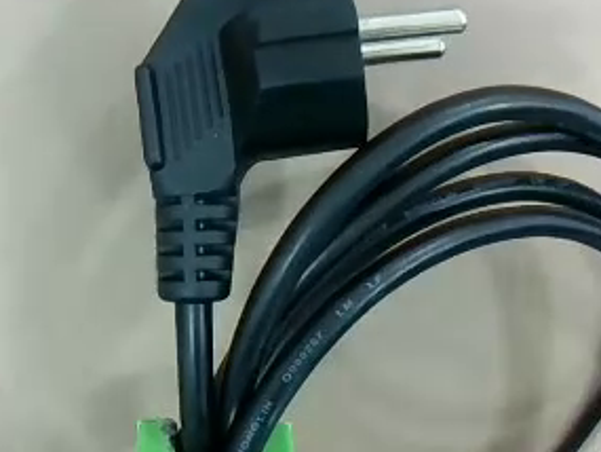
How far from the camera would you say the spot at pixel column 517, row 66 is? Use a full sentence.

The scene depth at the spot at pixel column 517, row 66 is 18.2 cm.

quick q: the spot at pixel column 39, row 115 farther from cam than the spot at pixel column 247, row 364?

Yes.

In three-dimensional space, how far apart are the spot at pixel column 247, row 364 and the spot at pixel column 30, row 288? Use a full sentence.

Measured point to point, the spot at pixel column 247, row 364 and the spot at pixel column 30, row 288 are 6.2 cm apart.

